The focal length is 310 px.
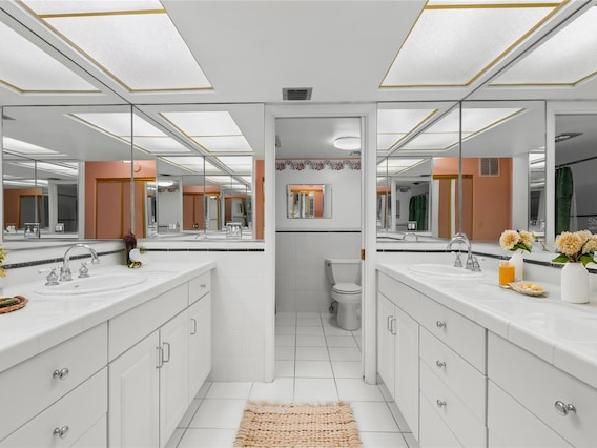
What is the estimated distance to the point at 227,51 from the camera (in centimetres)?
155

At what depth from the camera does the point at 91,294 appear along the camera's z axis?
1.21 meters

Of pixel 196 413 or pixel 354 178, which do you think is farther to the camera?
pixel 354 178

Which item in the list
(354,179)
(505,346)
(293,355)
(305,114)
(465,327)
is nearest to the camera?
(505,346)

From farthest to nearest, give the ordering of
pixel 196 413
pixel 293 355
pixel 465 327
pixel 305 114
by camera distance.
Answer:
pixel 293 355 > pixel 305 114 > pixel 196 413 > pixel 465 327

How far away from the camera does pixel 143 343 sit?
1.31 m

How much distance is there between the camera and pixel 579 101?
1325mm

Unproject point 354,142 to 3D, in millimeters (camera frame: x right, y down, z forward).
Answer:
(595, -868, 3284)

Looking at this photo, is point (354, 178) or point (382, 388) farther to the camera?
point (354, 178)

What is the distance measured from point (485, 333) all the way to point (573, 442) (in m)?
0.36

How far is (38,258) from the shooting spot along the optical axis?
4.90 feet

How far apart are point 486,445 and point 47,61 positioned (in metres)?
2.58

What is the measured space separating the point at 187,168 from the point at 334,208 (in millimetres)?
2131

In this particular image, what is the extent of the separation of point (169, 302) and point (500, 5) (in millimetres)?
2060

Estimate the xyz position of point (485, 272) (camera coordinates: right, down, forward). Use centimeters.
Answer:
(113, 30, 190)

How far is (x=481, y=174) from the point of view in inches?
79.7

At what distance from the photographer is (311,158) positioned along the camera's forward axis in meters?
4.07

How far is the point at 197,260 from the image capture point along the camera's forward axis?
7.73 ft

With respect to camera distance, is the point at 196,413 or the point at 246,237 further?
the point at 246,237

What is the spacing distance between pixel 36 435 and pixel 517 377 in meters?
1.31

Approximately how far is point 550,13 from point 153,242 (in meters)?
2.66

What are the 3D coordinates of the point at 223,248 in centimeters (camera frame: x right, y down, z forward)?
(-59, 19, 236)

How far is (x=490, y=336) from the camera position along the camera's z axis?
40.4 inches
